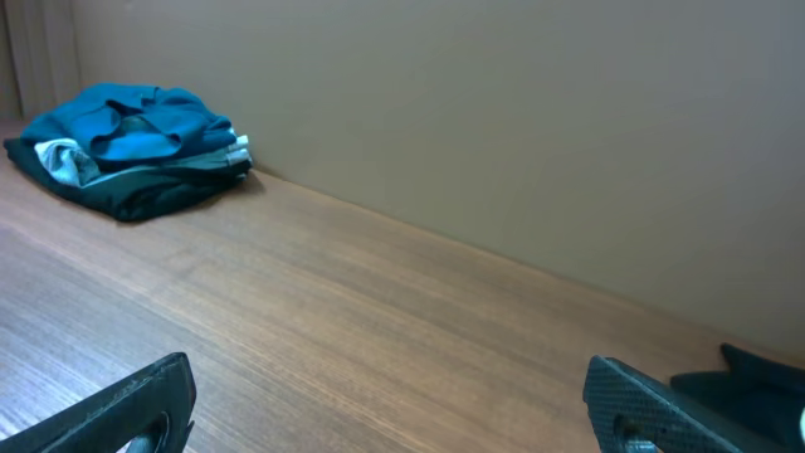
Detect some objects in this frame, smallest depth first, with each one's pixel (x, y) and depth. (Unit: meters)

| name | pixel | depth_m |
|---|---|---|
| black cloth | [765, 397] | 0.421 |
| black cloth | [156, 191] | 0.536 |
| blue folded clothing | [110, 122] | 0.575 |

